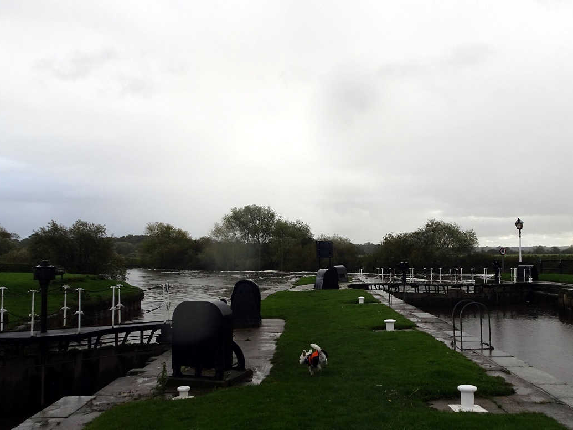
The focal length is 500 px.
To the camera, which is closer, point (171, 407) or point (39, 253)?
point (171, 407)

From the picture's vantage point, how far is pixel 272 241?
228ft

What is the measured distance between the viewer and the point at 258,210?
7377cm

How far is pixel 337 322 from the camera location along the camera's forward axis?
1394 centimetres

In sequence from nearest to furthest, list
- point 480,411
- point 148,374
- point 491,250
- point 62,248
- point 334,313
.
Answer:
1. point 480,411
2. point 148,374
3. point 334,313
4. point 62,248
5. point 491,250

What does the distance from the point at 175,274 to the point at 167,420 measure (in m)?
60.6

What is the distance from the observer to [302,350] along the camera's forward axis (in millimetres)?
9996

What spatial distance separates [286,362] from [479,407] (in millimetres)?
3868

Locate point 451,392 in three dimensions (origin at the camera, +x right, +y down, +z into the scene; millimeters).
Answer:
(2313, 2493, 6659)

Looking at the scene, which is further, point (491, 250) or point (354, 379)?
point (491, 250)

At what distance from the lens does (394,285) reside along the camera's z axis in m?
30.2

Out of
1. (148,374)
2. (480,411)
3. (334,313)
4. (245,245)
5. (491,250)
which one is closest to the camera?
(480,411)

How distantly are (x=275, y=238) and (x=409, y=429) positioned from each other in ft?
210

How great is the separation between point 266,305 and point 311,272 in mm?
38531

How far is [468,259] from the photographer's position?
44262 millimetres

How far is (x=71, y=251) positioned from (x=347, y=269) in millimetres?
30522

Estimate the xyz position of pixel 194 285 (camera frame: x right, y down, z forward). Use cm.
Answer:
(-746, 582, 4120)

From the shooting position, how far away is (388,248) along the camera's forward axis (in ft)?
158

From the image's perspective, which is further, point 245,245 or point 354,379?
point 245,245

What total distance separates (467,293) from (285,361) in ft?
77.1

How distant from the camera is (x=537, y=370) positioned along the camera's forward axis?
836 cm

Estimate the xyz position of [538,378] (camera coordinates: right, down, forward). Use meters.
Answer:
(4.15, 2.69, 7.71)

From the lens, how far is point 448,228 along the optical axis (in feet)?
152
